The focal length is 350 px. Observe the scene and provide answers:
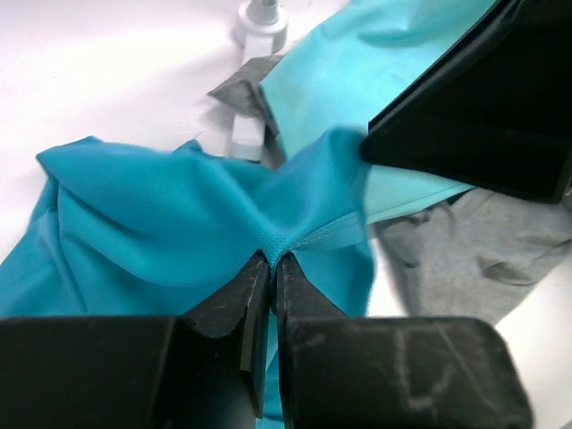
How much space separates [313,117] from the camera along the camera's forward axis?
0.326 metres

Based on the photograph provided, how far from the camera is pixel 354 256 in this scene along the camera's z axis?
0.175 meters

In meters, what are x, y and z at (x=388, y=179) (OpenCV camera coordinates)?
(0.090, -0.036, 0.314)

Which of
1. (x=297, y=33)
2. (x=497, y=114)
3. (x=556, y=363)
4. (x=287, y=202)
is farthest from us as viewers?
(x=297, y=33)

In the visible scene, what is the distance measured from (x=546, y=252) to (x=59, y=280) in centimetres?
40.9

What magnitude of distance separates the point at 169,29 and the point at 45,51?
124 mm

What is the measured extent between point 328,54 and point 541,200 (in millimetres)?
310

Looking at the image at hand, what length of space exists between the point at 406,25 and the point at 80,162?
360mm

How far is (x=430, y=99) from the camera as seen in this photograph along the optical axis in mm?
133

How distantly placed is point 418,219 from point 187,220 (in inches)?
8.30

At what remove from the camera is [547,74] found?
11.1 cm

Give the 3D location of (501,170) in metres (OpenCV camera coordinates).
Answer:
(0.082, -0.019, 0.133)

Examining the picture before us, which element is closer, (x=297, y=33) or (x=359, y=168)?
(x=359, y=168)

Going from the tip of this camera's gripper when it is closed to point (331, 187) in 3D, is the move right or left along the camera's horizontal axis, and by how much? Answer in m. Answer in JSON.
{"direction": "right", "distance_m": 0.024}

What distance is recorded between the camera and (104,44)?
358 millimetres

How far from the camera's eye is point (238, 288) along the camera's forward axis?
0.100 metres

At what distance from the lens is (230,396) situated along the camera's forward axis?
0.061m

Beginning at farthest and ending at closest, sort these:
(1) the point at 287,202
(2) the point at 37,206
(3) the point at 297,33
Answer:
(3) the point at 297,33
(2) the point at 37,206
(1) the point at 287,202

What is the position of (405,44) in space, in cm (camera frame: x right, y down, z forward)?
(13.2, -19.8, 39.2)

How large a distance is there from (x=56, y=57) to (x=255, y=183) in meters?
0.249

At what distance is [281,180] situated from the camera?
174mm

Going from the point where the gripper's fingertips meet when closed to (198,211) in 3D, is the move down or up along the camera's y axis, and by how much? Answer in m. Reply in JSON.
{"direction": "up", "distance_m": 0.020}

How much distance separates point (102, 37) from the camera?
0.361 metres

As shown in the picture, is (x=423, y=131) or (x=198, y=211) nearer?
(x=423, y=131)

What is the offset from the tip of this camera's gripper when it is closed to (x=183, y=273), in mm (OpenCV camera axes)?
(-48, 11, 31)

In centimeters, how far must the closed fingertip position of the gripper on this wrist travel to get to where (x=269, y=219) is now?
1.7
